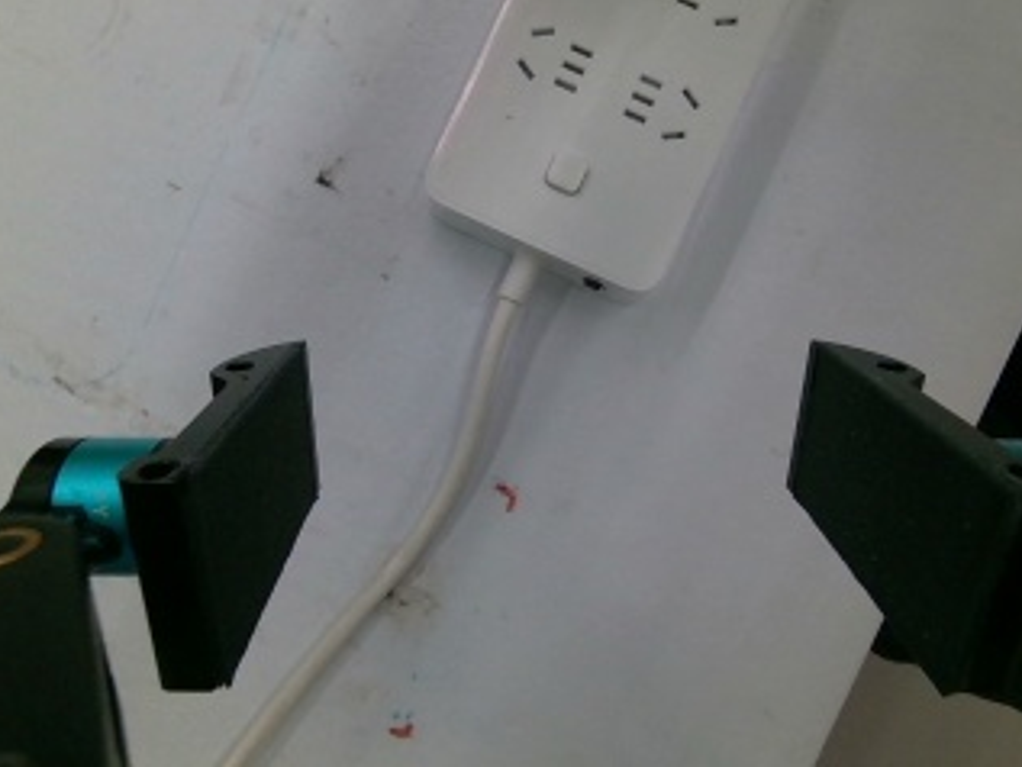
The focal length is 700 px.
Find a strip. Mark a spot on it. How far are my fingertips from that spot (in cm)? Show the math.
Where the fingertips would meet: at (553, 426), depth: about 11.4 cm
Strip: at (633, 124), depth: about 23.2 cm
Forward = object depth - fingertip depth = 23.2 - 11.4 = 11.8 cm
Right of the fingertips: about 3.7 cm
Down from the fingertips: about -9.3 cm
Straight-line distance = sqrt(forward^2 + right^2 + down^2) = sqrt(11.8^2 + 3.7^2 + (-9.3)^2) = 15.5 cm
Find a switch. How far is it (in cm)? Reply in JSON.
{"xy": [562, 172], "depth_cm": 23.0}
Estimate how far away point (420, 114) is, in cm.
26.2
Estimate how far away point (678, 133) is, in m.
0.23
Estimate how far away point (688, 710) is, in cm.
26.0
